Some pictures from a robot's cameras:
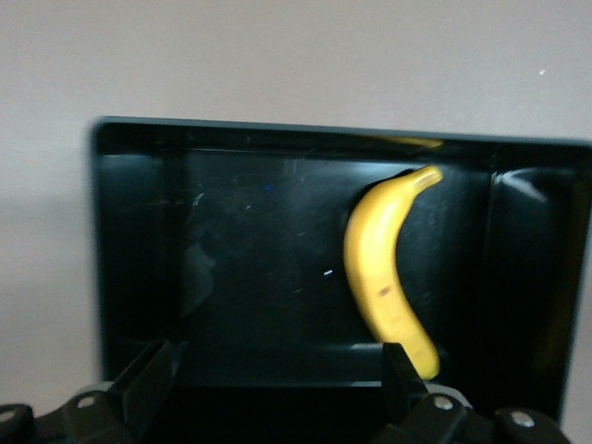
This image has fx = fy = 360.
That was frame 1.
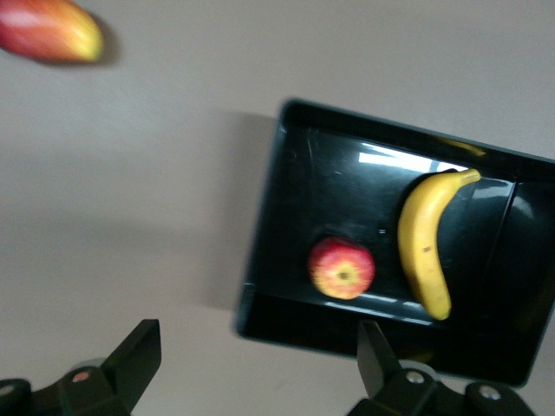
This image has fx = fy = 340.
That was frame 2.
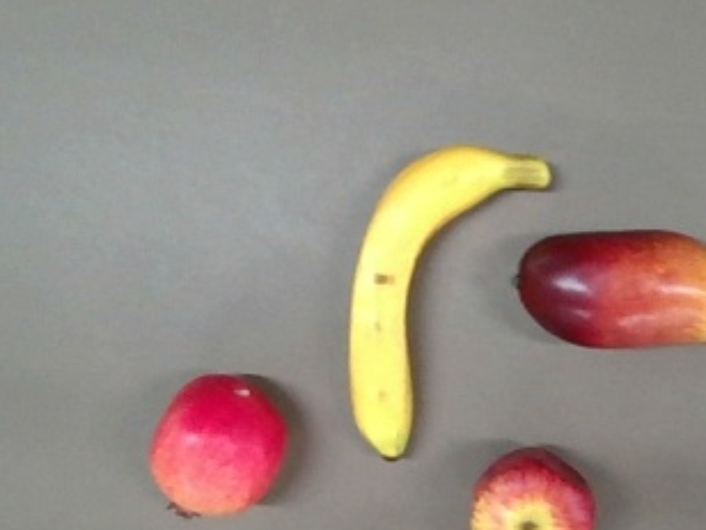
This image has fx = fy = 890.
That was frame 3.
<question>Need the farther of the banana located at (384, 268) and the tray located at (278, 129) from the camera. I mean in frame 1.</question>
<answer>The banana.</answer>
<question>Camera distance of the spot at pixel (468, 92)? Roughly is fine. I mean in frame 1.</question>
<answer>0.31 metres.</answer>
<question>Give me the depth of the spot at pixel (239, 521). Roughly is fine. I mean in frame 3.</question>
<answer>0.55 metres.</answer>
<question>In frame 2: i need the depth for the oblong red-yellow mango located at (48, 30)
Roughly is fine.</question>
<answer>0.33 metres.</answer>
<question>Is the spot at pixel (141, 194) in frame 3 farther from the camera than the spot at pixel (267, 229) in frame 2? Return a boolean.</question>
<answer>True</answer>
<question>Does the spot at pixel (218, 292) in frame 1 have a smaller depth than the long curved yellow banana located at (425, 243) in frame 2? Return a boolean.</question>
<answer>True</answer>
